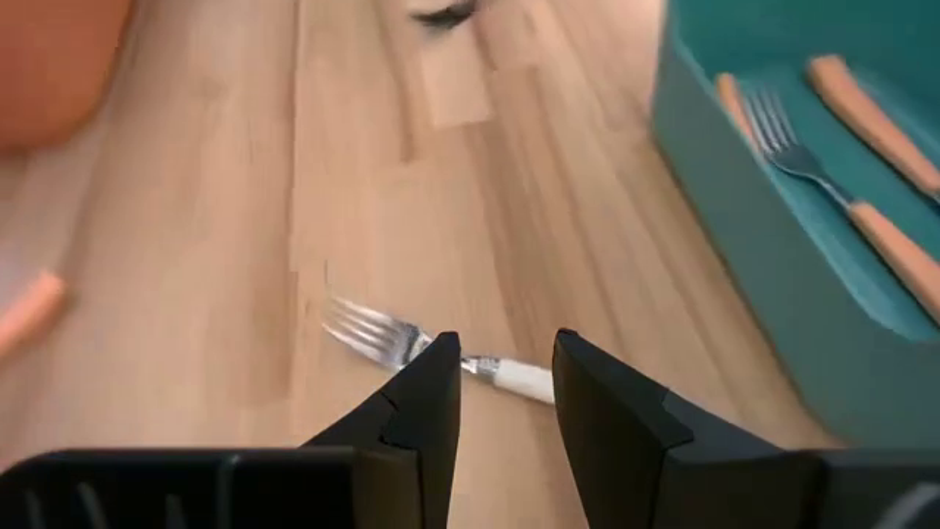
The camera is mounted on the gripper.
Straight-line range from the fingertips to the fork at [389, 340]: 13.7 cm.
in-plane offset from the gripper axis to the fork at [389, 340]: 4.8 cm left / 6.1 cm down.
